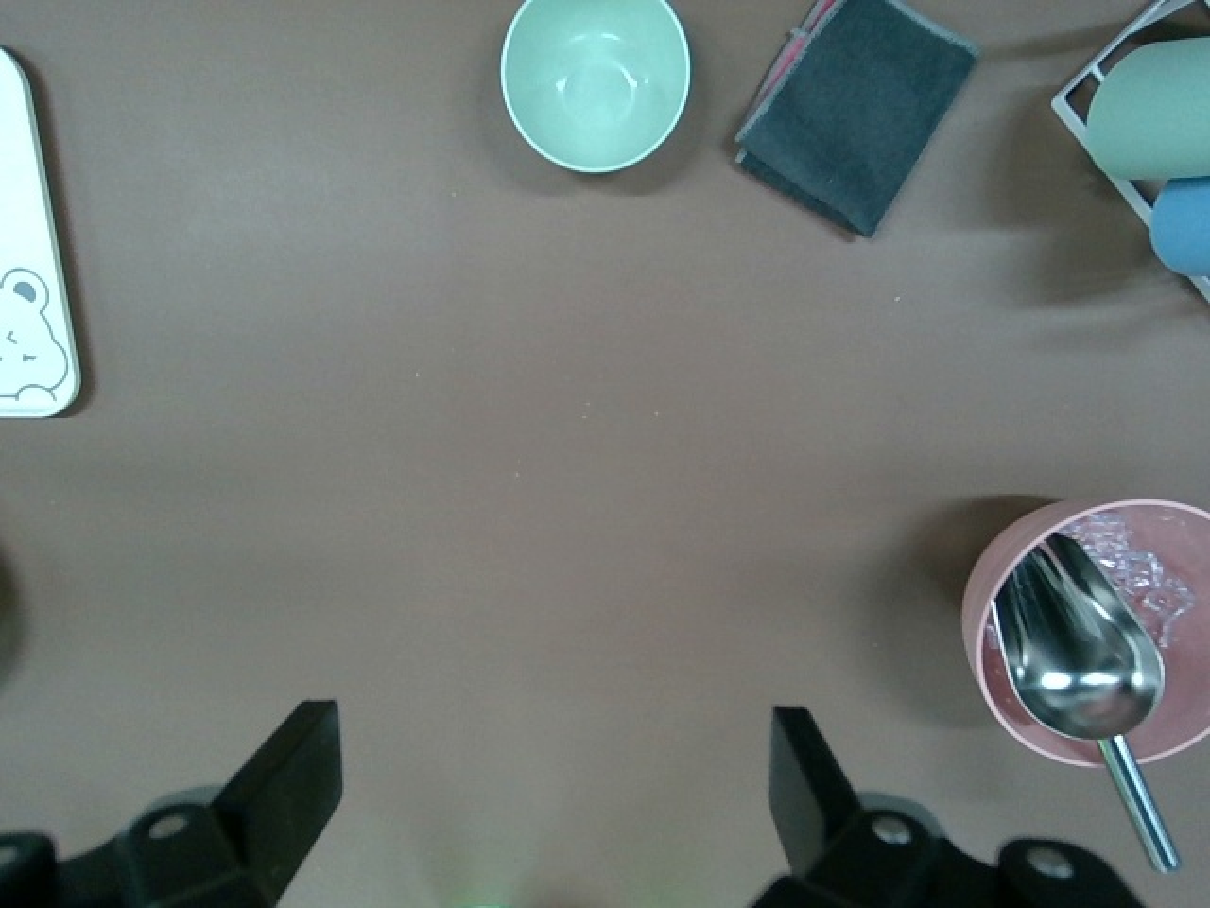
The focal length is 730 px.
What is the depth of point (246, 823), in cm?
11.2
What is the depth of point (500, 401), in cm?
56.0
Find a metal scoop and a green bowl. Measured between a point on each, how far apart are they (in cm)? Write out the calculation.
Metal scoop: pixel (1086, 666), depth ~ 51.2 cm
Green bowl: pixel (594, 70), depth ~ 49.7 cm
Offset across the image ~ 53.9 cm
Depth offset = 51.2 - 49.7 = 1.5 cm
Straight-line distance = sqrt(offset across the image**2 + depth offset**2) = sqrt(53.9**2 + 1.5**2) = 53.9 cm
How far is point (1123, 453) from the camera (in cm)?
55.5
